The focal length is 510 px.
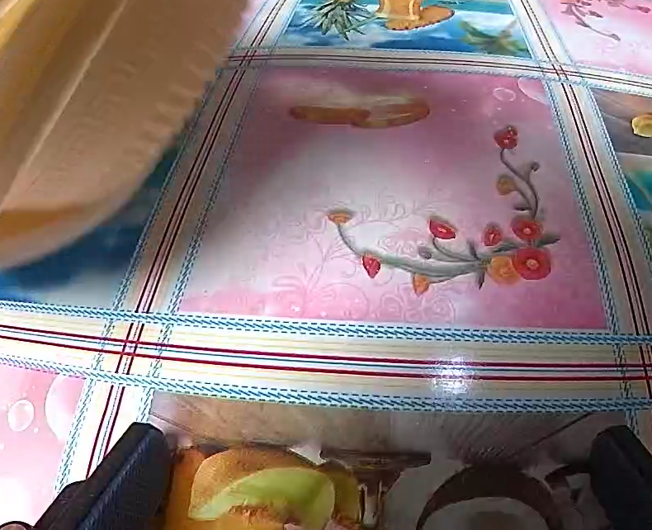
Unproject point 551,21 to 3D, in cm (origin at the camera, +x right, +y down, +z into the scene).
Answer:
(12.5, -14.2, 24.5)

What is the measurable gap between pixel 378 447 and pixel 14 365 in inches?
4.43

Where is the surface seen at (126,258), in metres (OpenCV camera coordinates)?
(-0.065, -0.002, 0.156)

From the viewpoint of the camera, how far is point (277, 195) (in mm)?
167

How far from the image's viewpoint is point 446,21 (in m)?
0.243

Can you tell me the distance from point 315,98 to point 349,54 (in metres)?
0.040

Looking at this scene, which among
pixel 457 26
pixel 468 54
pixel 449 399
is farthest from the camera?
pixel 457 26

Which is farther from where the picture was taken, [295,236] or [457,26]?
[457,26]

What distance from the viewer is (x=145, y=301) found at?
14.5 centimetres

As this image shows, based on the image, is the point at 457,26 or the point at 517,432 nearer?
the point at 517,432

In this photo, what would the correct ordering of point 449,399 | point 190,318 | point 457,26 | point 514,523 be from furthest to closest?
1. point 457,26
2. point 190,318
3. point 449,399
4. point 514,523

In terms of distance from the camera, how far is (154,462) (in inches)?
4.11

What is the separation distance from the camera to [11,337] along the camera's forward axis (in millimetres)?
141

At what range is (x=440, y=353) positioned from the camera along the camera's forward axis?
0.415ft

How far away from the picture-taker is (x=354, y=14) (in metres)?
0.252

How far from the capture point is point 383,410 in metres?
0.119

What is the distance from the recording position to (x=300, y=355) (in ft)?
0.428

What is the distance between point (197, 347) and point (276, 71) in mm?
138

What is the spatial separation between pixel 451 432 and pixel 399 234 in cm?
6.3

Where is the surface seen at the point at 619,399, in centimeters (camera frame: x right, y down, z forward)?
(7.6, 3.5, 11.2)

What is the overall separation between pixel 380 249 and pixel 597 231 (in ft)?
0.234

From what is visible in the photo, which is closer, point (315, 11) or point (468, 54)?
point (468, 54)

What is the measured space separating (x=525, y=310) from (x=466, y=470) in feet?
0.159
